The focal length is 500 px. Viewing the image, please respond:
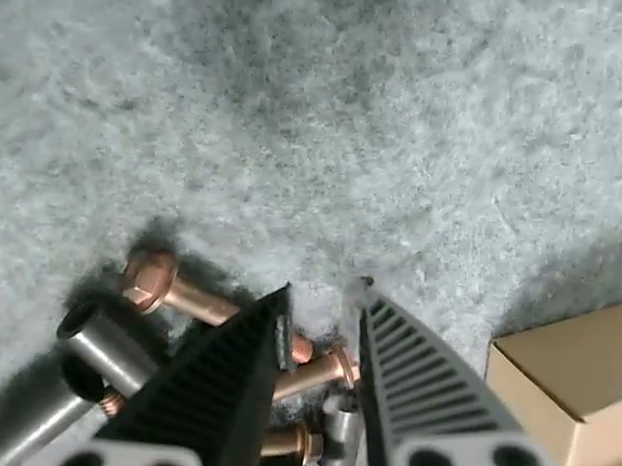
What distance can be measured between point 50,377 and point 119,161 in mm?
70

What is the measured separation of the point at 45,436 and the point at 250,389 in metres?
0.094

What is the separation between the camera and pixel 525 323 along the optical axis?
23.5cm

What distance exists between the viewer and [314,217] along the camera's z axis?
172 mm

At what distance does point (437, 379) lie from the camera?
9.3cm

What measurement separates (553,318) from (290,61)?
0.178m

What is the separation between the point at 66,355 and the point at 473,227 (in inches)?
6.01

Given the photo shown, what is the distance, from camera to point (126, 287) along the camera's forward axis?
0.148 meters

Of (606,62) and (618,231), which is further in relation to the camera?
(618,231)

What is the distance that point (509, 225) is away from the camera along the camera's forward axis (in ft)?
0.679

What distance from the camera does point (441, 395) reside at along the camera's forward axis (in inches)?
3.49

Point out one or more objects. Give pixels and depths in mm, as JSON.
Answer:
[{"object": "box", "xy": [575, 379], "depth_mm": 210}]

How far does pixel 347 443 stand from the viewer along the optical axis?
20.2 centimetres

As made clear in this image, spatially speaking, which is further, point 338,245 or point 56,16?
point 338,245

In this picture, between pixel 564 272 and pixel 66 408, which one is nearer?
pixel 66 408

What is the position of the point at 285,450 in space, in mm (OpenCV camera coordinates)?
(-10, 86, 201)

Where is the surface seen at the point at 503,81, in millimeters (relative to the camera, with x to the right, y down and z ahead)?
(68, -53, 178)

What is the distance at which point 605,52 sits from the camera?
0.190 m
